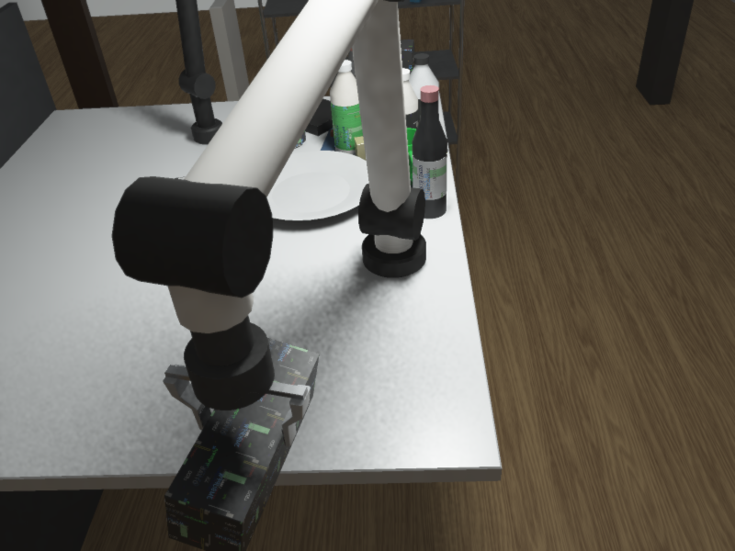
How far from the camera would you say the bottle near <345, 110> is? Round it. Answer: I'd estimate 133 centimeters.
How far from the camera would you say the box near <236, 463> is? Round it. Answer: I'd estimate 58 centimeters.
How far from the camera would you say pixel <38, 289> is? Round it. Answer: I'd estimate 110 centimeters.
